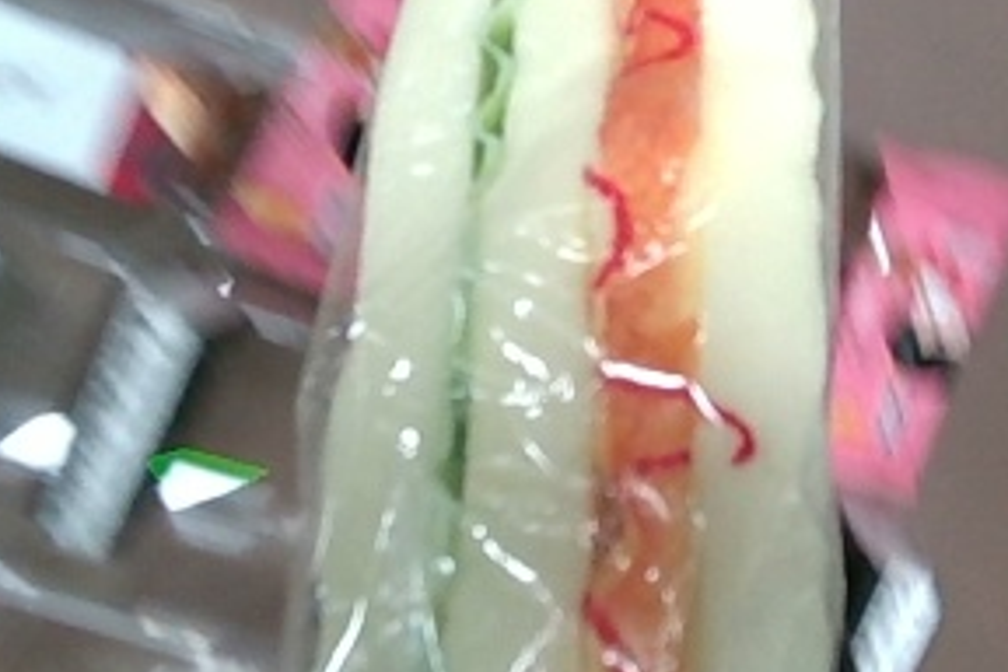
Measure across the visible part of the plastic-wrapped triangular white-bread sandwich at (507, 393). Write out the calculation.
Real size ≈ 4.9 cm
Opposite edges: (334, 393), (824, 393)
Size in pixels = 824 - 334 = 490 px
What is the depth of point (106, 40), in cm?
41.5
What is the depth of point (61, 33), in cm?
40.1
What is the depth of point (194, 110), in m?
0.410
